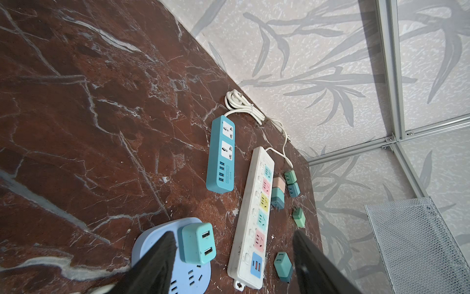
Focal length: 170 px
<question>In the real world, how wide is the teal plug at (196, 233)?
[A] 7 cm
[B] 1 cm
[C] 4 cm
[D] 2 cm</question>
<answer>[C]</answer>
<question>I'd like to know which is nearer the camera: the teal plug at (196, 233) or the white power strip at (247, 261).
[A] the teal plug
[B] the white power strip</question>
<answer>[A]</answer>
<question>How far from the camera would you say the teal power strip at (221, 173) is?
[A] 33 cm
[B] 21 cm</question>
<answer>[A]</answer>
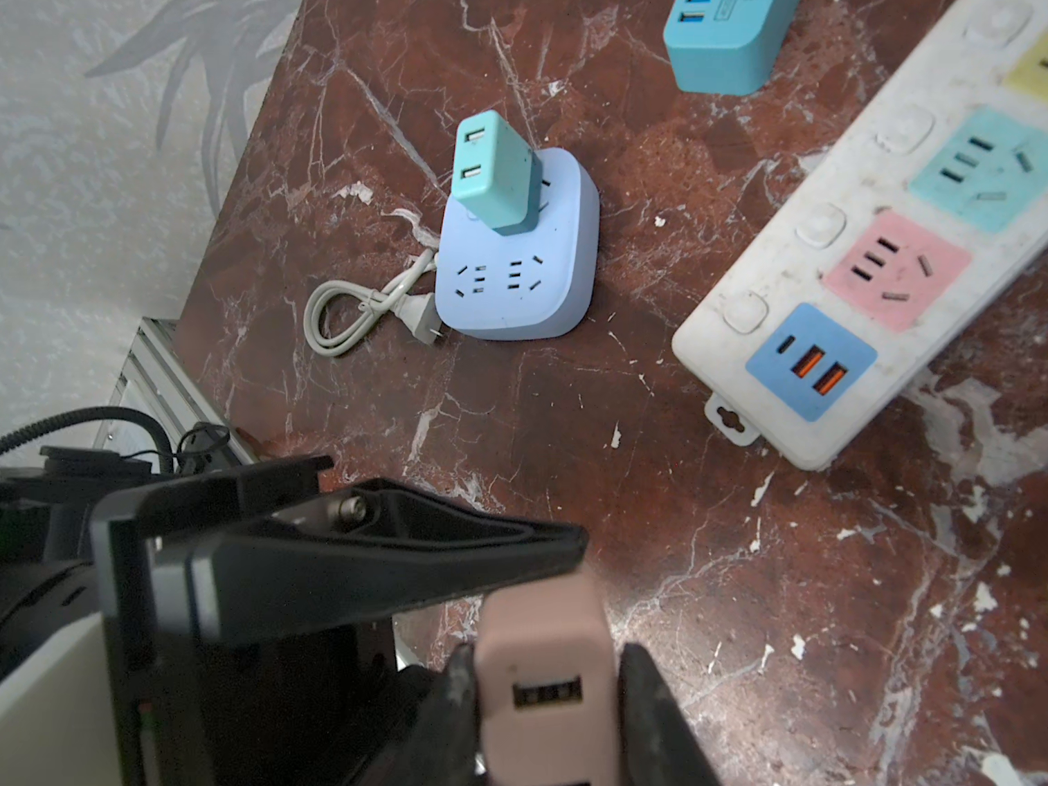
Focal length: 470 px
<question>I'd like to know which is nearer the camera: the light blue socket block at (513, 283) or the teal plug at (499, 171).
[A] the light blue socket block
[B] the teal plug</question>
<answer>[B]</answer>
